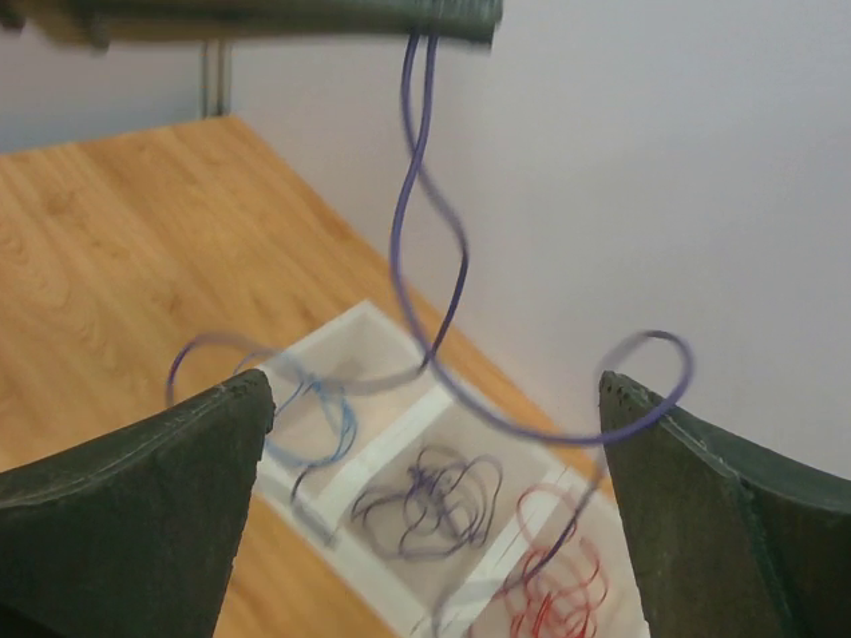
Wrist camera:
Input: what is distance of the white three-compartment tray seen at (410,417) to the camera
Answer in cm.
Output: 48.0 cm.
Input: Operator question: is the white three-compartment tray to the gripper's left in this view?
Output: Yes.
